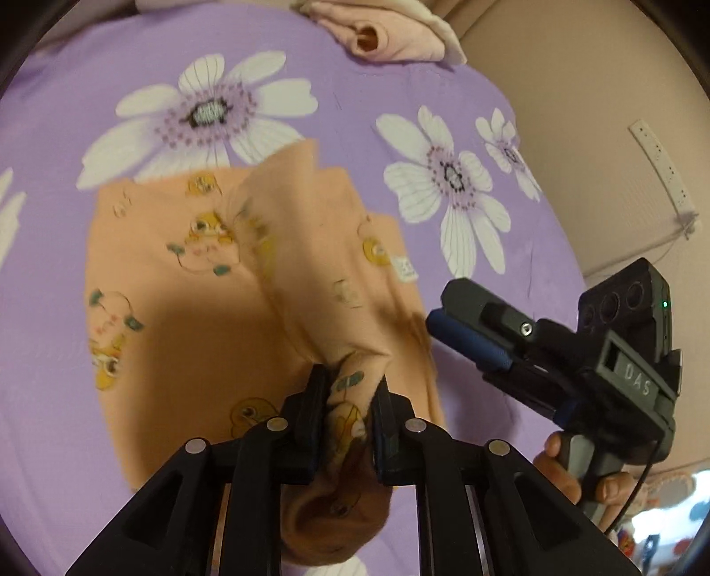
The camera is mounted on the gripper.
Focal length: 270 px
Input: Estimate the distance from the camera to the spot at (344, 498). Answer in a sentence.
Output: From the lens, the spot at (344, 498) is about 3.5 inches away.
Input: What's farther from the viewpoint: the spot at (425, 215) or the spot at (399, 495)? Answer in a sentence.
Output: In terms of distance to the camera, between the spot at (425, 215) and the spot at (399, 495) the larger belongs to the spot at (425, 215).
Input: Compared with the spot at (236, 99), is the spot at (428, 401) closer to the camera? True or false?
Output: True
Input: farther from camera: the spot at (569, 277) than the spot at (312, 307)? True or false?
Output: True
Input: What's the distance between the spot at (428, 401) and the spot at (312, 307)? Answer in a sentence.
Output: distance from the spot at (428, 401) to the spot at (312, 307) is roughly 3.9 inches
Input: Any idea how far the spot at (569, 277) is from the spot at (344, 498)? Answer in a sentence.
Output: The distance of the spot at (569, 277) from the spot at (344, 498) is about 21.5 inches.
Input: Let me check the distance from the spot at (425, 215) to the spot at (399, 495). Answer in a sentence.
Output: The direct distance between the spot at (425, 215) and the spot at (399, 495) works out to 9.5 inches.
